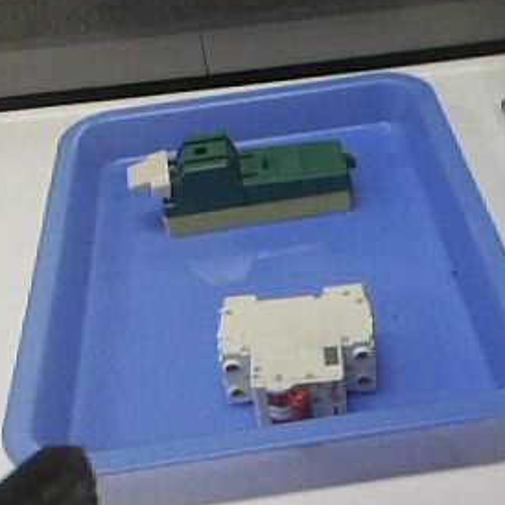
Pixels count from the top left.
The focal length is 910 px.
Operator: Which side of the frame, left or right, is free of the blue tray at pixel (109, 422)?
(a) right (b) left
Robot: (a)
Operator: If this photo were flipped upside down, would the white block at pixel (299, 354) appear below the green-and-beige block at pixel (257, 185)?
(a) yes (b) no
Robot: (b)
